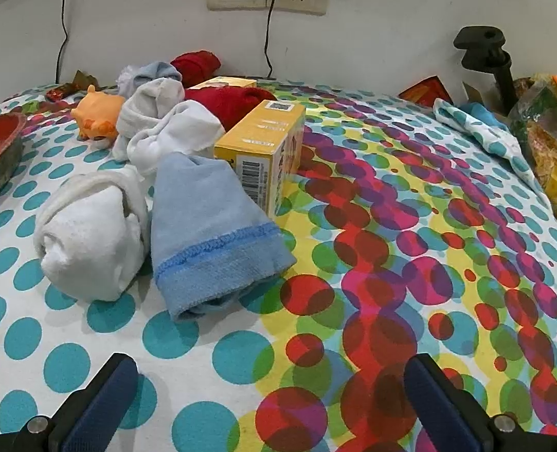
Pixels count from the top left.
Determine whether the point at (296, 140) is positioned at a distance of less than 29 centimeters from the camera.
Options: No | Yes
Yes
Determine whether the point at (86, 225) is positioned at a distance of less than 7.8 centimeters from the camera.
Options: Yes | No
No
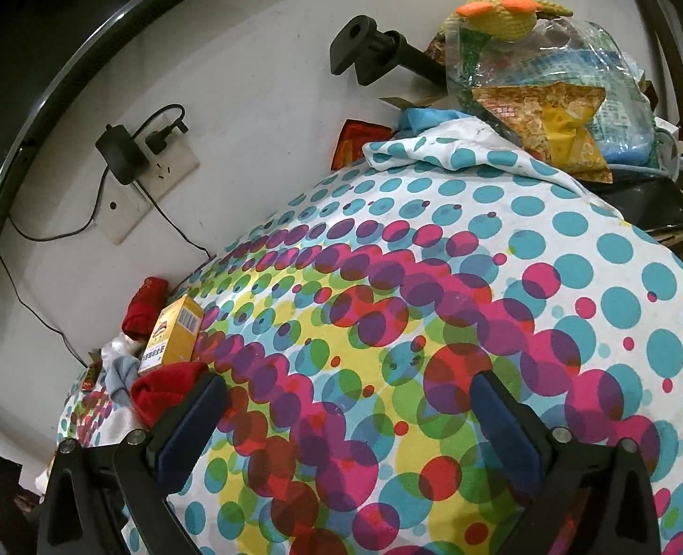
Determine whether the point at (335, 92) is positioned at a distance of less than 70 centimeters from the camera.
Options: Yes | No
Yes
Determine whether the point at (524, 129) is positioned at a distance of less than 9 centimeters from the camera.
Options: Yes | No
No
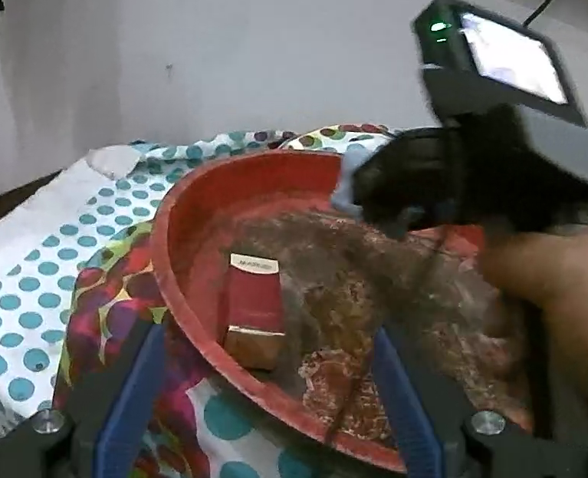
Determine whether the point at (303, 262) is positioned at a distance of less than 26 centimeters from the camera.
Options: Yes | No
No
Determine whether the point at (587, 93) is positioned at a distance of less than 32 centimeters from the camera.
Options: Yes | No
No
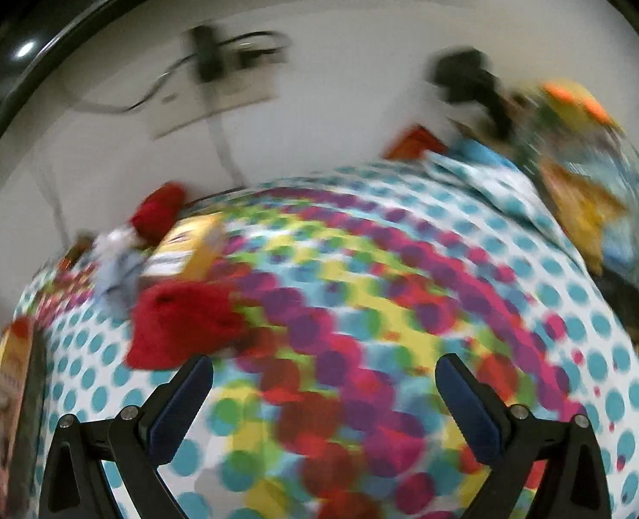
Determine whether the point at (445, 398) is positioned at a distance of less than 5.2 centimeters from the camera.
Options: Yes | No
No
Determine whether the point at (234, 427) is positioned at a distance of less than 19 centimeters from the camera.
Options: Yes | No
Yes
